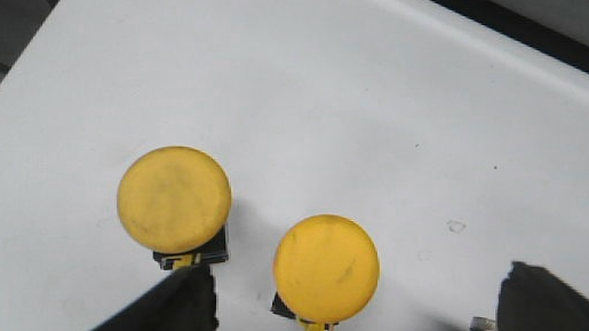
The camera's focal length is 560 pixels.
<question>I'm curious how wide the yellow button seen at <174, 195> is. [mm]</question>
<answer>37 mm</answer>
<question>What's the camera's distance to the yellow button seen at <174, 195> (mm)?</question>
<answer>195 mm</answer>
